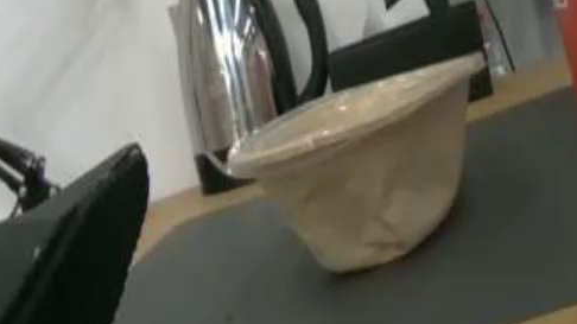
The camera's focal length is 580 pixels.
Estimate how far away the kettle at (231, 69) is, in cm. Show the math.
Physical size ~ 19.8 cm
Edges: (180, 78), (327, 55)
Size in the image = sqrt((327 - 180)**2 + (78 - 55)**2) = 149 px
Distance = focal length * physical size / size in the image = 580 * 19.8 / 149 = 77.1 cm
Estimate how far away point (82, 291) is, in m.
0.094
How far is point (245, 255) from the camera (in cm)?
43.9
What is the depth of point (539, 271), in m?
0.255
